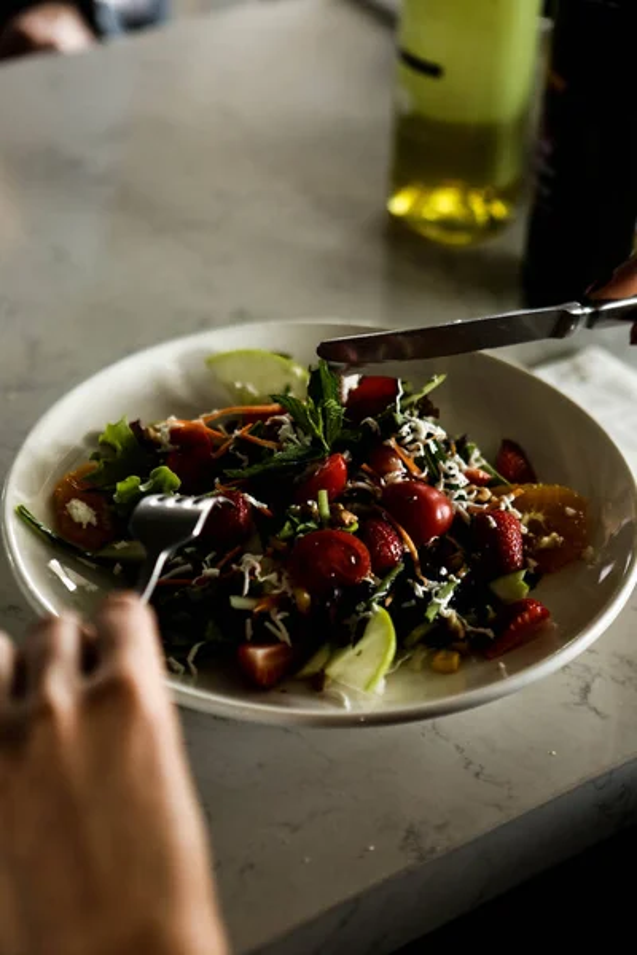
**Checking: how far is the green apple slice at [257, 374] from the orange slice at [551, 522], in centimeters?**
16.4 cm.

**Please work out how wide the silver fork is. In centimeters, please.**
2.5 cm.

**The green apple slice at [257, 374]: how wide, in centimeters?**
2.6 cm.

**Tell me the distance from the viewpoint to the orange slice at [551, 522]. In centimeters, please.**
73.7 cm.

